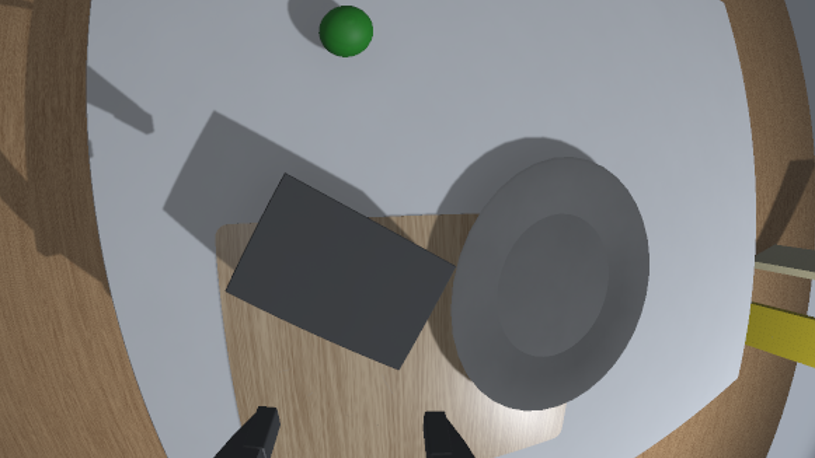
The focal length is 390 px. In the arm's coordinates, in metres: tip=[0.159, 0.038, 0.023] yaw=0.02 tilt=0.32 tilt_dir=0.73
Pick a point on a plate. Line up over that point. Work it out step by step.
Plate: at (550, 285)
Going straight down, the gripper lands at: (325, 336)
Error right in the image ~ 0.225 m
Error up in the image ~ 0.006 m
Image right, in the arm's axes = (cos(yaw), sin(yaw)) = (cos(0.02), sin(0.02)) = (1.000, 0.020)
Image up, in the arm's axes = (-sin(yaw), cos(yaw)) = (-0.020, 1.000)
Move = error right * image right + error up * image up = 0.225 * (1.000, 0.020) + 0.006 * (-0.020, 1.000) = (0.225, 0.011) m
Target = tip + move = (0.159, 0.038) + (0.225, 0.011) = (0.384, 0.049) m
Length of the move = sqrt(0.225**2 + 0.011**2) = 0.225 m
Lined up before moving (within 0.02 m)? 0.225 >= 0.02, so no
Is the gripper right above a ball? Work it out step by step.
Ball: at (345, 31)
Going straight down, the gripper lands at: (325, 336)
Error right in the image ~ 0.017 m
Error up in the image ~ 0.215 m
Image right, in the arm's axes = (cos(yaw), sin(yaw)) = (cos(0.02), sin(0.02)) = (1.000, 0.020)
Image up, in the arm's axes = (-sin(yaw), cos(yaw)) = (-0.020, 1.000)
Move = error right * image right + error up * image up = 0.017 * (1.000, 0.020) + 0.215 * (-0.020, 1.000) = (0.013, 0.215) m
Target = tip + move = (0.159, 0.038) + (0.013, 0.215) = (0.172, 0.253) m
Length of the move = sqrt(0.013**2 + 0.215**2) = 0.215 m
Lined up (within 0.02 m)? 0.215 >= 0.02, so no
